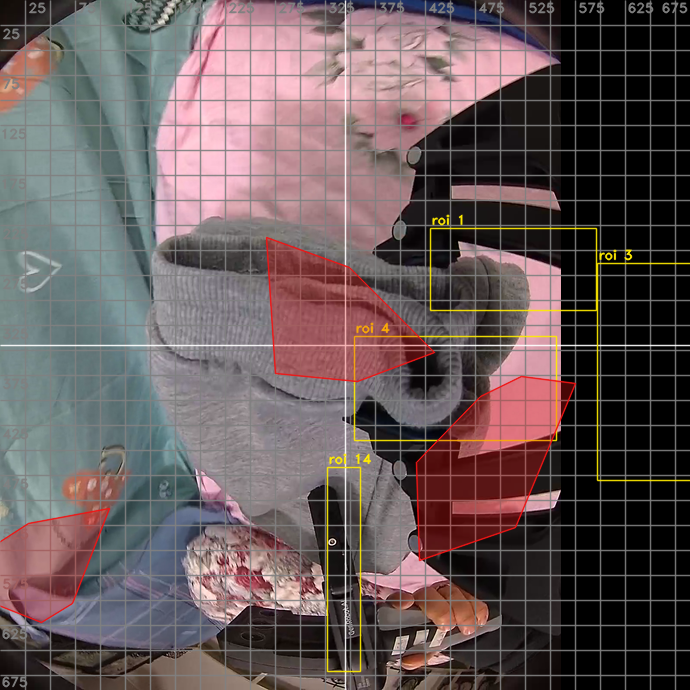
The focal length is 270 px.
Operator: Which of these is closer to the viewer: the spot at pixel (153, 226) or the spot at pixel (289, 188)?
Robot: The spot at pixel (289, 188)
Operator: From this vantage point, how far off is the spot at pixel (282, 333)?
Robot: 7.9 centimetres
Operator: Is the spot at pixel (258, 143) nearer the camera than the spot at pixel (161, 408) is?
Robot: Yep
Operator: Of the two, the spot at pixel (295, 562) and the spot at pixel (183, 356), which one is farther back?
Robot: The spot at pixel (295, 562)
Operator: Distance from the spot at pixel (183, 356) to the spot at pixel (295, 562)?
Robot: 51.7 centimetres
